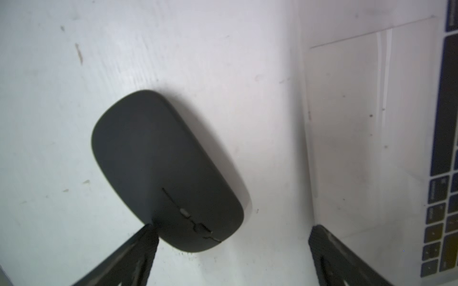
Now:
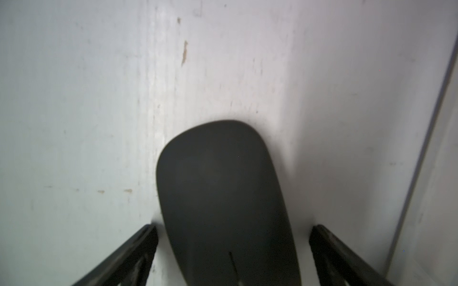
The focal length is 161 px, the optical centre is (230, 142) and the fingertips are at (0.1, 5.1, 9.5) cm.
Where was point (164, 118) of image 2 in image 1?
[87, 113]
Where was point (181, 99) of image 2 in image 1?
[94, 92]
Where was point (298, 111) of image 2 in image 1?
[189, 68]
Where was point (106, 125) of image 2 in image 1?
[46, 136]
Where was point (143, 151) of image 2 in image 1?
[83, 145]
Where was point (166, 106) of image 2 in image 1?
[85, 102]
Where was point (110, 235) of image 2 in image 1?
[89, 222]
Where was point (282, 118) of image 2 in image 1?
[179, 77]
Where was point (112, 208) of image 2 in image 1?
[80, 200]
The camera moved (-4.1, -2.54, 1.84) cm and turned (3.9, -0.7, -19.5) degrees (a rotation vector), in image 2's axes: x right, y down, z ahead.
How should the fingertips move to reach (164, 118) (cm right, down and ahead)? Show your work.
Match in image 1: (87, 113)
Lens distortion: small
Without the rotation = (87, 113) rotated by (-3.9, 0.7, 19.5) degrees = (109, 80)
Parallax in x = 109 - 164 = -55 px
Pixels from centre = 109 - 230 = -121 px
Depth = (focal length * move right - pixels from centre * move ahead) / parallax = (161 * (-4.1) - (-121) * 1.84) / (-55) = (-660.1 - (-222.64)) / (-55) = -437.46 / (-55) = 8.0 cm
Right of the camera = (x - centre x) * depth / focal length = (164 - 230) * 8.0 / 161 = -3.3 cm
Down from the camera = (y - centre y) * depth / focal length = (118 - 142) * 8.0 / 161 = -1.2 cm
From the fingertips = (right, down, depth) - fingertips = (-3.3, -1.2, 8.0) - (0.1, 5.1, 9.5) = (-3.4, -6.3, -1.5) cm
Between the fingers? no
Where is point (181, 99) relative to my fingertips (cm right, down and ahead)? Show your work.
Match in image 1: (94, 92)
Lens distortion: small
Without the rotation = (94, 92) rotated by (-3.9, 0.7, 19.5) degrees = (123, 64)
Parallax in x = 123 - 181 = -58 px
Pixels from centre = 123 - 230 = -107 px
Depth = (focal length * move right - pixels from centre * move ahead) / parallax = (161 * (-4.1) - (-107) * 1.84) / (-58) = (-660.1 - (-196.88)) / (-58) = -463.22 / (-58) = 8.0 cm
Right of the camera = (x - centre x) * depth / focal length = (181 - 230) * 8.0 / 161 = -2.4 cm
Down from the camera = (y - centre y) * depth / focal length = (99 - 142) * 8.0 / 161 = -2.1 cm
From the fingertips = (right, down, depth) - fingertips = (-2.4, -2.1, 8.0) - (0.1, 5.1, 9.5) = (-2.5, -7.2, -1.5) cm
Between the fingers? no
